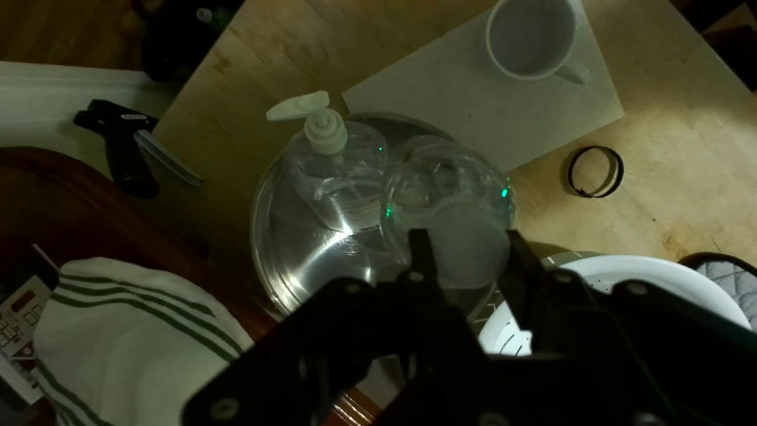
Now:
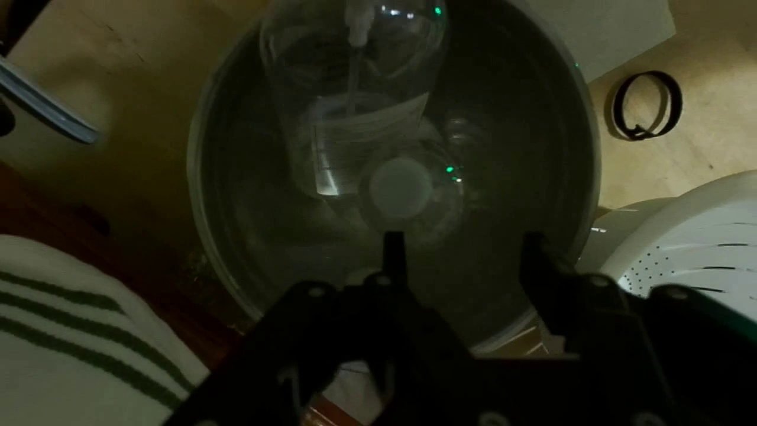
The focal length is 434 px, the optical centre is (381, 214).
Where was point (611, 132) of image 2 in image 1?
[566, 190]
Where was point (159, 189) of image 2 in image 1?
[240, 217]
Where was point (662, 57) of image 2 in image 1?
[610, 134]
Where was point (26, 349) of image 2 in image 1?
[170, 330]
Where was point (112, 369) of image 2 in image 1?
[210, 344]
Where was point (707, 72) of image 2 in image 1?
[652, 145]
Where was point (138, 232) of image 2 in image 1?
[227, 243]
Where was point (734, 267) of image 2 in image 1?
hidden
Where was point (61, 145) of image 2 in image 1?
[182, 187]
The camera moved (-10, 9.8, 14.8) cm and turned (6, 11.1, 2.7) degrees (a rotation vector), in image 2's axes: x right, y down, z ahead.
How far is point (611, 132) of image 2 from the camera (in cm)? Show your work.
Same point in image 1: (566, 190)
Lens distortion: small
Without the rotation = (566, 190) rotated by (-6, -11.1, -2.7) degrees = (473, 229)
Disparity in x = 473 − 611 = -138 px
Pixels from centre = 473 − 381 = 92 px
Depth = (focal length × move right − pixels from centre × move ahead) ÷ disparity = (434 × (-10) − 92 × 14.8) ÷ (-138) = (-4340 − 1361.6) ÷ (-138) = -5701.6 ÷ (-138) = 41.3 cm
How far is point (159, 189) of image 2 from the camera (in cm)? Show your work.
Same point in image 1: (240, 217)
Lens distortion: small
Without the rotation = (240, 217) rotated by (-6, -11.1, -2.7) degrees = (139, 275)
Disparity in y = 275 − 189 = 86 px
Pixels from centre = 275 − 214 = 61 px
Depth = (focal length × move down − pixels from centre × move ahead) ÷ disparity = (434 × 9.8 − 61 × 14.8) ÷ 86 = (4253.2 − 902.8) ÷ 86 = 3350.4 ÷ 86 = 39.0 cm
